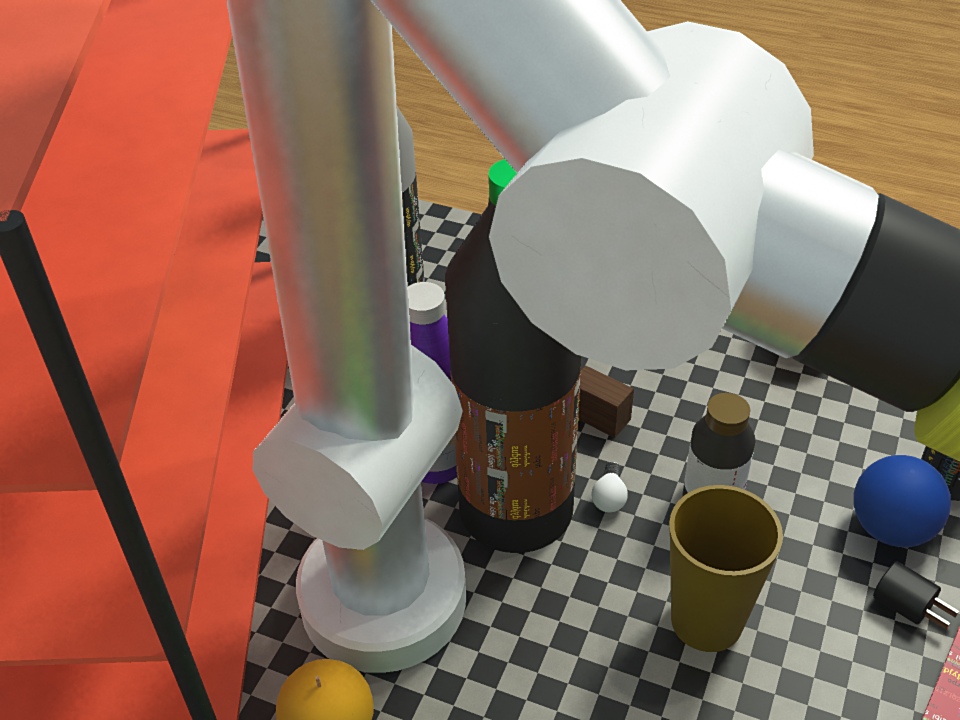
Q1. Could a parallel gripper set to 0.1 m close around the ball @ (902,501)? (Y/N)
A1. Y

Q2. is the cup @ (724,544) thinner than 0.026 m across
(Y/N)
A2. N

Q3. Distance of the ball @ (902,501) from the lens?
A3. roughly 0.804 m

Q4. If I'm looking through this camera, how far away is the cup @ (724,544)?
A4. roughly 0.786 m

Q5. Compare the bottle @ (508,402) with the block @ (604,402): which one is closer to the camera?
A5. the bottle

